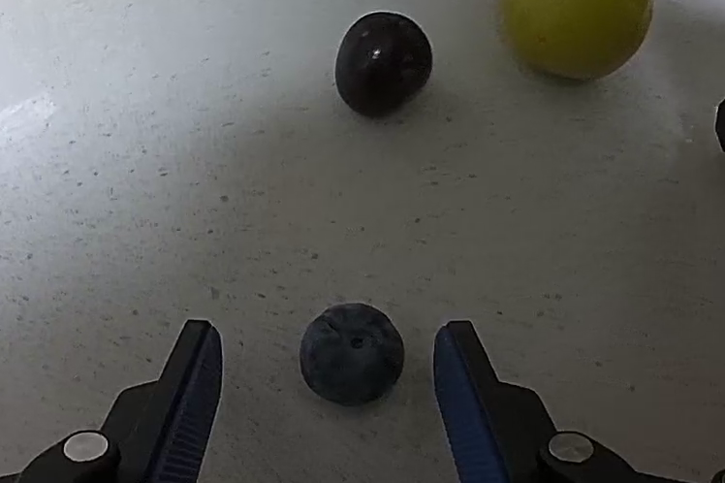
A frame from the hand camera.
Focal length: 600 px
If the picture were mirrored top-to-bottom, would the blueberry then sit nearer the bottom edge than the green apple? No
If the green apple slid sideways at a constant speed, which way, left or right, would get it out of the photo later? Left
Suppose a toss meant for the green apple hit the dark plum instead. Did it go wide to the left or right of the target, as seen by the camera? Left
